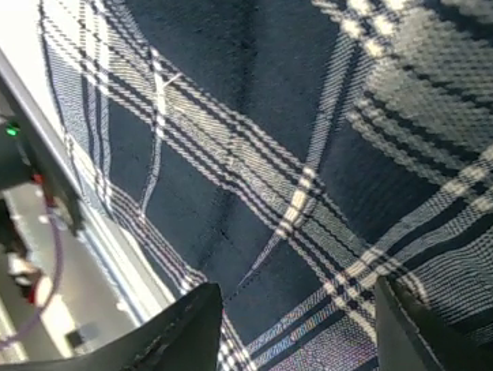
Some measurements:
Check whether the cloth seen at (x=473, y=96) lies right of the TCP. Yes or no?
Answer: Yes
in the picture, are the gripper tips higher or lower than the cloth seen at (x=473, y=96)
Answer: Lower
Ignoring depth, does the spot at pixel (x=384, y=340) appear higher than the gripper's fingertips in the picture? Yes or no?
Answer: No
